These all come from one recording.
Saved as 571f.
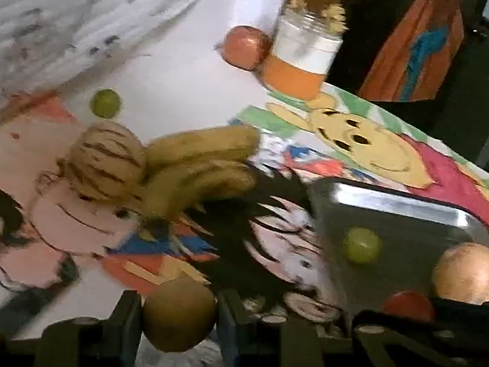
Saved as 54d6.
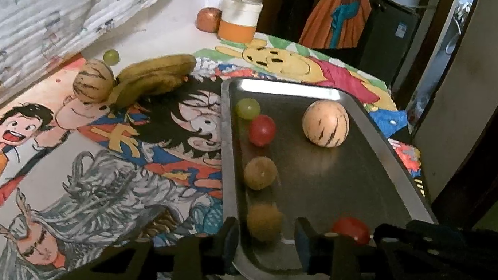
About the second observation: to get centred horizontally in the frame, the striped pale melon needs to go left.
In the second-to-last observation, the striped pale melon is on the left.
